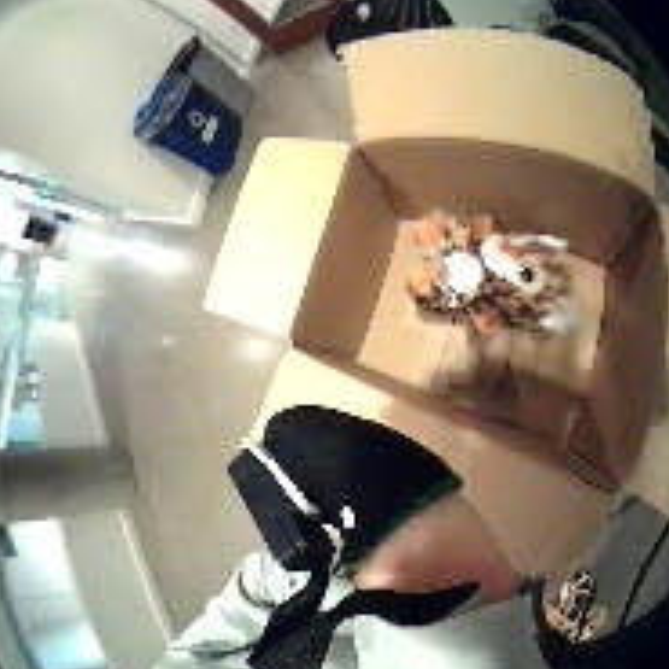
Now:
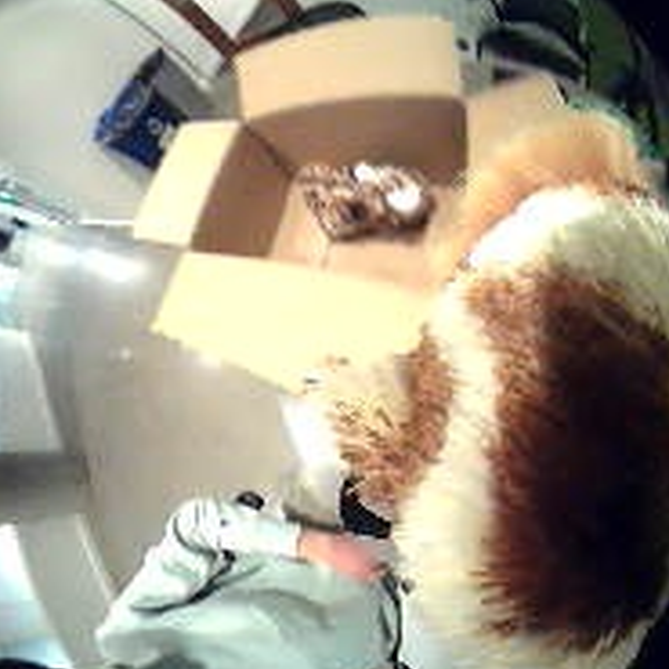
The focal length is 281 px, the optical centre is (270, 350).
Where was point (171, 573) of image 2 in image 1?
[233, 623]
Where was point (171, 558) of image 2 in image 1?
[234, 609]
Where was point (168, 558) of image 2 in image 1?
[230, 609]
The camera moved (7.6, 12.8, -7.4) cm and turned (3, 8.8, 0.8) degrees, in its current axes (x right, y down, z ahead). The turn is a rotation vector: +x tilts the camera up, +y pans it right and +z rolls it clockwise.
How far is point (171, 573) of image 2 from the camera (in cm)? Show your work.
Same point in image 1: (233, 623)
Lens distortion: too large to triangulate
Depth ≈ 41.5 cm
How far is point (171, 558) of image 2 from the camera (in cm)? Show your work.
Same point in image 1: (234, 609)
Lens distortion: too large to triangulate
Depth ≈ 44.1 cm
